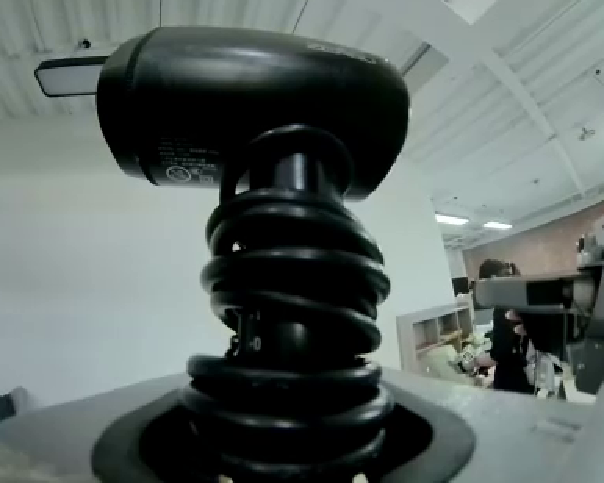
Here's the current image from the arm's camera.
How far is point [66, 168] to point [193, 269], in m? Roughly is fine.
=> 1.04 m
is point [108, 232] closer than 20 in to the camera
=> no
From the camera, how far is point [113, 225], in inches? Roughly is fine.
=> 42 in
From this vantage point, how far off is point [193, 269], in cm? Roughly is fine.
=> 119 cm
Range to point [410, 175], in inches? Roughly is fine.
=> 90 in
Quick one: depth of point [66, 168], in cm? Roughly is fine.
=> 99 cm
